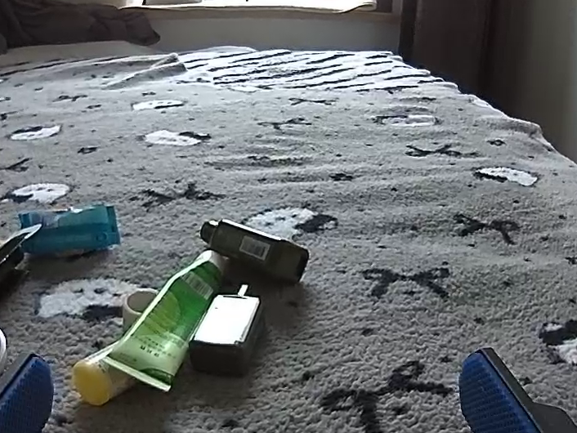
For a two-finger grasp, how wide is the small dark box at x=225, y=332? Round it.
Approximately 4 cm.
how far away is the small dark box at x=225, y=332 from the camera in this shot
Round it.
Around 34 cm.
